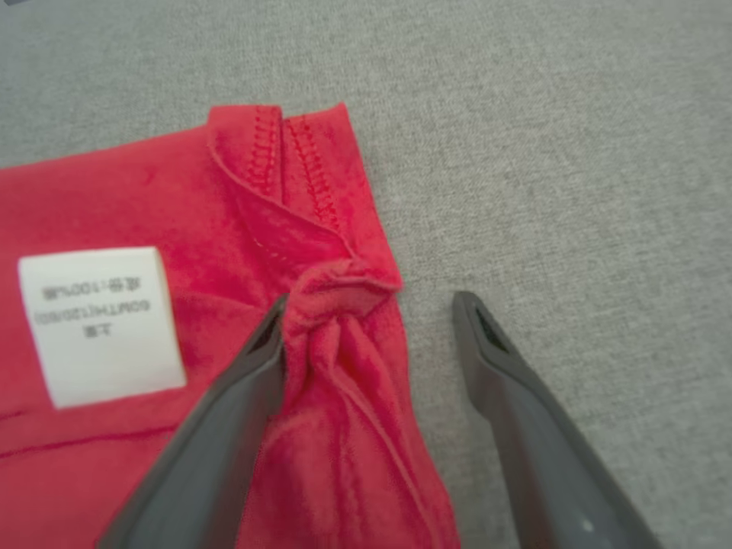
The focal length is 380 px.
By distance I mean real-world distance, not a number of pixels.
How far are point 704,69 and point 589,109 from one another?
51 millimetres

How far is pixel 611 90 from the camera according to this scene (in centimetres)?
12.5

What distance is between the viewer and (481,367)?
0.081 m

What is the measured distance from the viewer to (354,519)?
0.252 feet

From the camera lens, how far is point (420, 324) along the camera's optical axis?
0.096 meters

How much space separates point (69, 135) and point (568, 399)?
18.0 centimetres

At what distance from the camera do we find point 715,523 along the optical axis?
0.077 m

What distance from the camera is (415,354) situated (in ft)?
0.308

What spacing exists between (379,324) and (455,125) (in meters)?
0.071

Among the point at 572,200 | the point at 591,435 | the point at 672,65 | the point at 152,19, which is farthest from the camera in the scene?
the point at 152,19

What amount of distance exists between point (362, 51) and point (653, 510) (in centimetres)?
16.0

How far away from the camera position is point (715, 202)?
0.106m

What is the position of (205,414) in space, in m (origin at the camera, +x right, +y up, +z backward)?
(-0.029, -0.025, -0.068)

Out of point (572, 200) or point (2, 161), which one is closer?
point (572, 200)

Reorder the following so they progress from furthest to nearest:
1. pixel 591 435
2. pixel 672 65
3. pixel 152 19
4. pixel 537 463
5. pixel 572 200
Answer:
pixel 152 19 > pixel 672 65 > pixel 572 200 > pixel 591 435 > pixel 537 463

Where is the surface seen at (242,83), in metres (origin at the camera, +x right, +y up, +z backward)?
(-0.045, 0.070, -0.136)

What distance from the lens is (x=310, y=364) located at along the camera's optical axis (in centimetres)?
9.0

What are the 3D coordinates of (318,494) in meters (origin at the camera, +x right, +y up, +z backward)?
(-0.010, -0.046, -0.079)

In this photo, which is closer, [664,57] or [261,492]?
[261,492]

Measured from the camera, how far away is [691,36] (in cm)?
13.5

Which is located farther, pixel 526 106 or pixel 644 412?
pixel 526 106

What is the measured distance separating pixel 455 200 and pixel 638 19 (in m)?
0.114

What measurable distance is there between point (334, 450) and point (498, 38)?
5.87 inches
